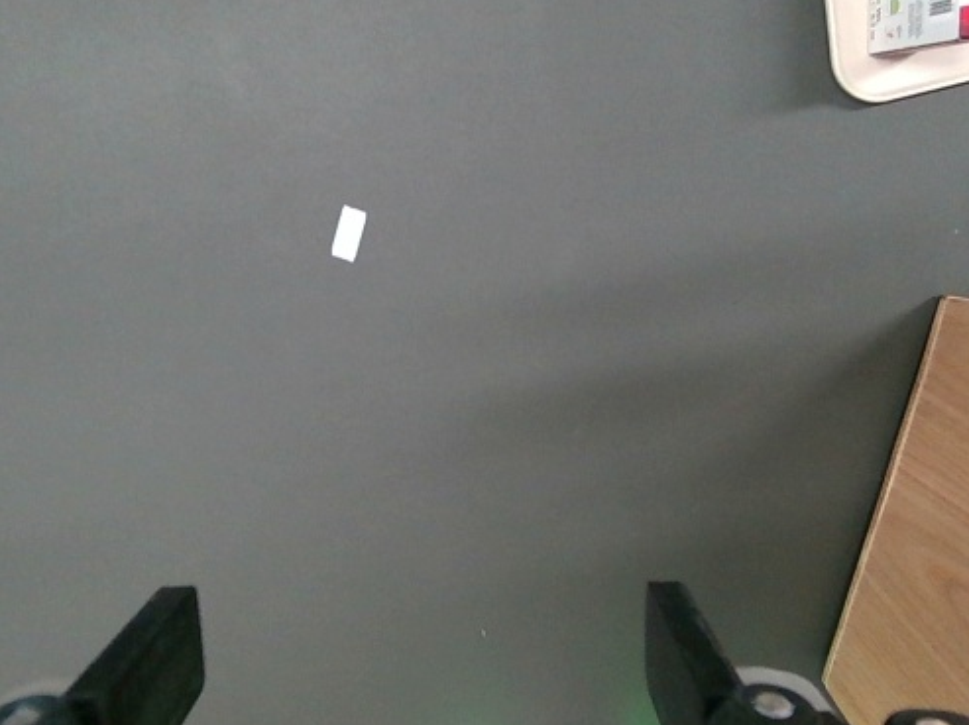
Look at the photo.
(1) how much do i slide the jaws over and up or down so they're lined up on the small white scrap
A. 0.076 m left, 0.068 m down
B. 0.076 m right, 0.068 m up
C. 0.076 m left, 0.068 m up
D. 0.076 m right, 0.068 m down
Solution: C
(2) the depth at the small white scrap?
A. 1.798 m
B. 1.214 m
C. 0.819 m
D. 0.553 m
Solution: D
